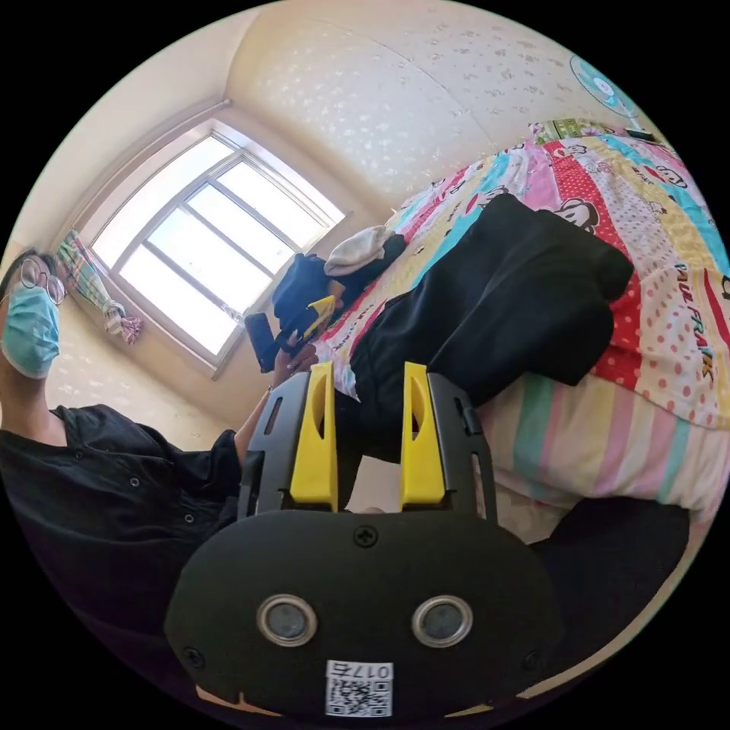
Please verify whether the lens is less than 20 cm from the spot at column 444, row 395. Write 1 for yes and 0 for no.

1

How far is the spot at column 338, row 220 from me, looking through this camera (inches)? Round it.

63 in

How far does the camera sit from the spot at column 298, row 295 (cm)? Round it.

64 cm

